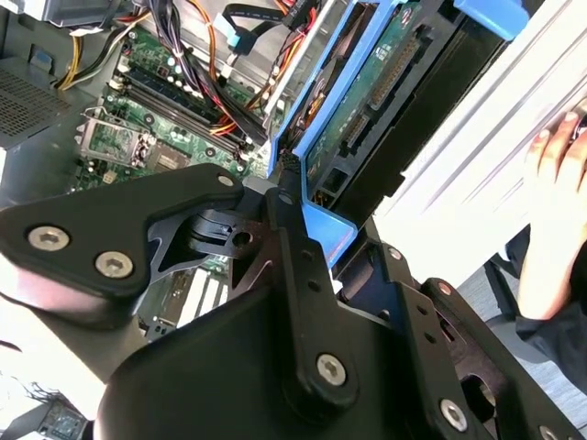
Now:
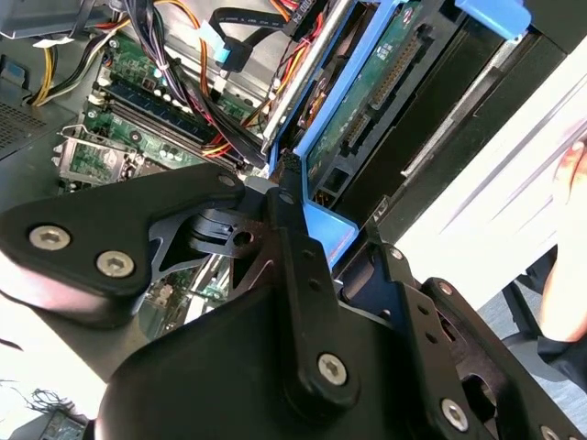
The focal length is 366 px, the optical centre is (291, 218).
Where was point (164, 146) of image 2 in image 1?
[175, 128]
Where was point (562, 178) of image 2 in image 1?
[531, 162]
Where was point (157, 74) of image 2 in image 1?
[170, 63]
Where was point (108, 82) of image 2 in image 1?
[127, 68]
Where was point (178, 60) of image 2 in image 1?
[191, 49]
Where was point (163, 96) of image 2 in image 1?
[175, 82]
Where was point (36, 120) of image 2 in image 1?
[62, 102]
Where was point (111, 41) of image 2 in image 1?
[130, 33]
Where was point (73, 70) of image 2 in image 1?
[95, 58]
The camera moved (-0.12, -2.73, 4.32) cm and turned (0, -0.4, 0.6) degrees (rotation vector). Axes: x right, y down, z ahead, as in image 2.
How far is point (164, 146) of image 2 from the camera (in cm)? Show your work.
In image 1: (175, 128)
Lens distortion: small
With the camera's turn undone = (175, 128) rotated by (0, 0.4, -0.6) degrees = (177, 129)
Disparity in y = 129 - 146 = -17 px
Pixels from centre = 129 - 218 = -89 px
Depth = (focal length * move down - pixels from centre * move ahead) / disparity = (366 * (-2.73) - (-89) * 4.32) / (-17) = (-999.18 - (-384.48)) / (-17) = -614.7 / (-17) = 36.2 cm
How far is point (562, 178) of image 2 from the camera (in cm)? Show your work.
In image 1: (531, 162)
Lens distortion: small
With the camera's turn undone = (531, 162) rotated by (0, 0.4, -0.6) degrees = (534, 159)
Disparity in x = 534 - 562 = -28 px
Pixels from centre = 534 - 291 = 243 px
Depth = (focal length * move right - pixels from centre * move ahead) / disparity = (366 * (-0.12) - 243 * 4.32) / (-28) = (-43.92 - 1049.76) / (-28) = -1093.68 / (-28) = 39.1 cm
